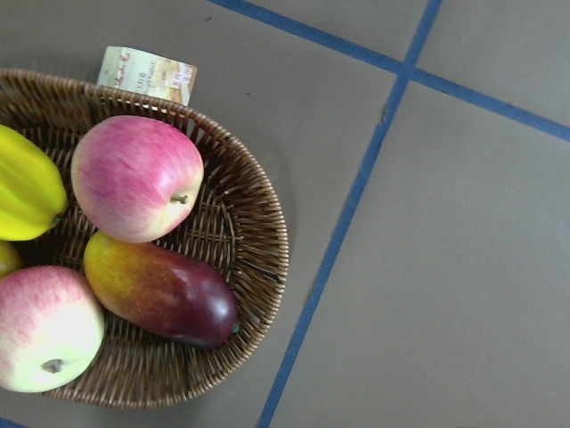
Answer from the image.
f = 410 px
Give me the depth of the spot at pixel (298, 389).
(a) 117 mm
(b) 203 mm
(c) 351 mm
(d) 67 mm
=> (c) 351 mm
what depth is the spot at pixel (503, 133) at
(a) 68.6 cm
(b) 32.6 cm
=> (b) 32.6 cm
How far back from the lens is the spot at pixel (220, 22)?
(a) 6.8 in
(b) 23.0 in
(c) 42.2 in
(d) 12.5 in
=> (d) 12.5 in
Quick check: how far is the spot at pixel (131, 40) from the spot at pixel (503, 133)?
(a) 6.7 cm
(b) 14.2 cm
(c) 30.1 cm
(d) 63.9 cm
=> (c) 30.1 cm
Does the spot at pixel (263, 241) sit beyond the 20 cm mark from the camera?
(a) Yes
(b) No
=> (a) Yes
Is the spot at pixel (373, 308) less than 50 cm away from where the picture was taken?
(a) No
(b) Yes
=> (b) Yes
